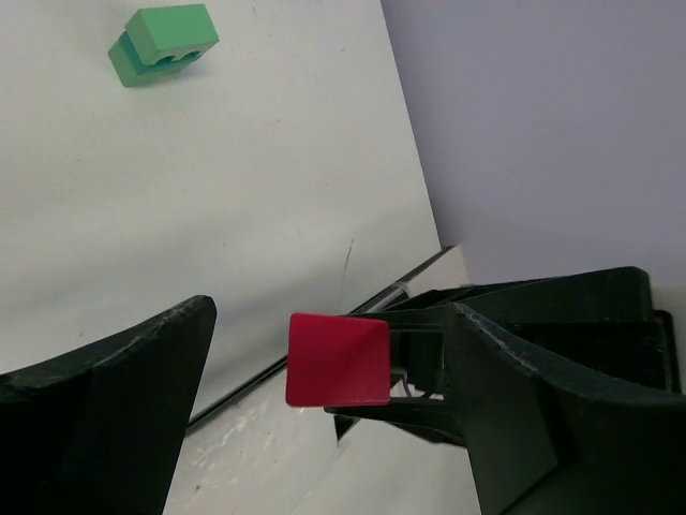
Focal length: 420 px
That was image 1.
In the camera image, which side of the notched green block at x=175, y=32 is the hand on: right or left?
right
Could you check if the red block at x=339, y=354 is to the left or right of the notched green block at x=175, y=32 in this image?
right
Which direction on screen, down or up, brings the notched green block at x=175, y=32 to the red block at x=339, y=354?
down
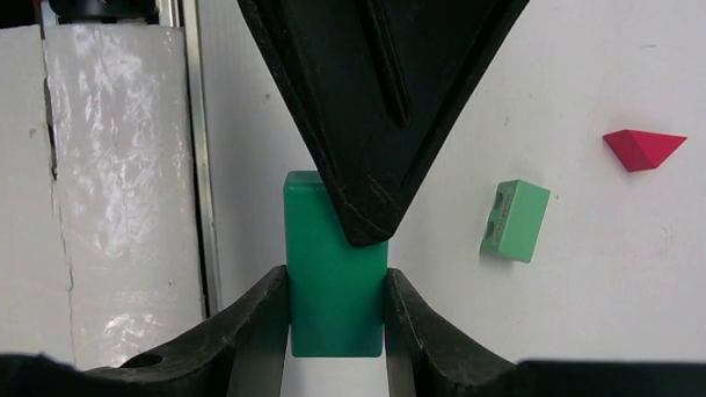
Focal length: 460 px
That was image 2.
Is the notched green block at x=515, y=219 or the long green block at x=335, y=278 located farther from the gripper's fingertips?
the notched green block
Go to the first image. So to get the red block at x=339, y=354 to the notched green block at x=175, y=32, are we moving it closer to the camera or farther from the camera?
farther
